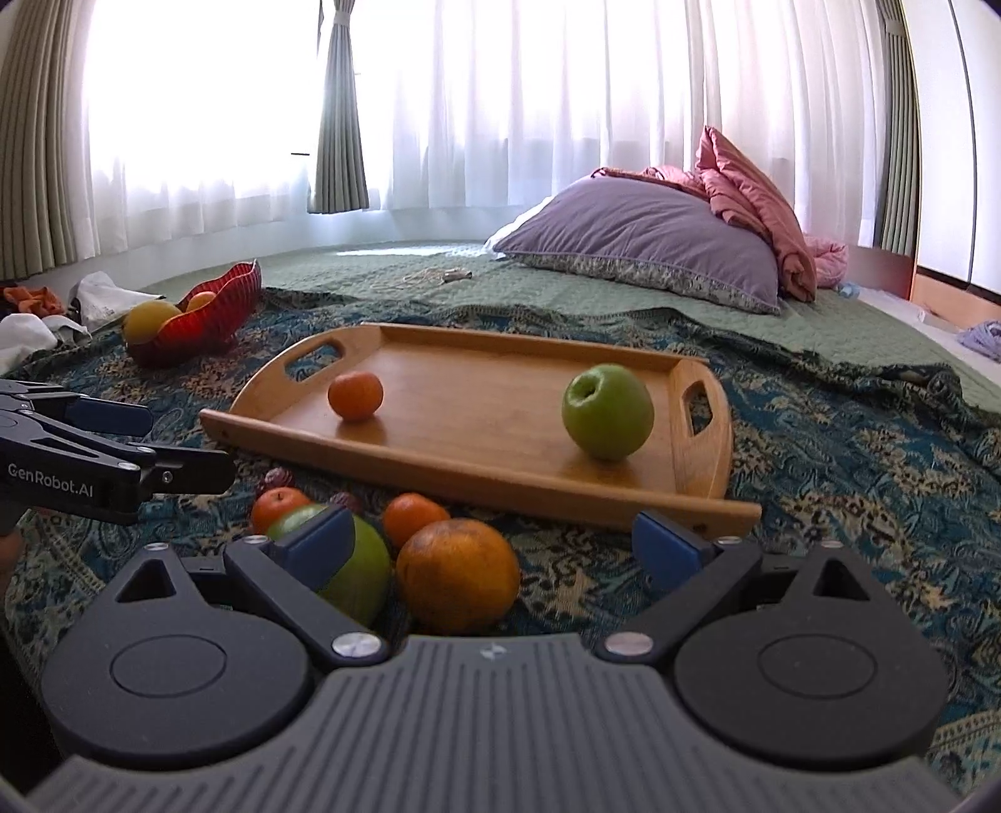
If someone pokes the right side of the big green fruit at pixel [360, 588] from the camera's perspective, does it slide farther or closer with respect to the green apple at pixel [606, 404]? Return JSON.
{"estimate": "farther"}
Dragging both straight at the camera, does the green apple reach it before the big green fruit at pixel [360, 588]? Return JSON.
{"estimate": "no"}
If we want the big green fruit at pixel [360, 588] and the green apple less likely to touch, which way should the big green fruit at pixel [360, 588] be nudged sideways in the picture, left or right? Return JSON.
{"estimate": "left"}
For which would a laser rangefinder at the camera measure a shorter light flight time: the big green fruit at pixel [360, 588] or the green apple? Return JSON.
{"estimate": "the big green fruit"}
